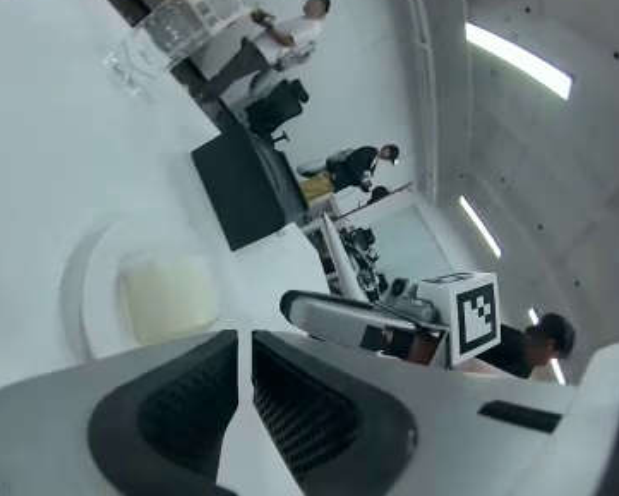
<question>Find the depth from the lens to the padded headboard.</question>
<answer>I don't see any padded headboard in this image.</answer>
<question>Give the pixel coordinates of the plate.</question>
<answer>(x=93, y=284)</answer>
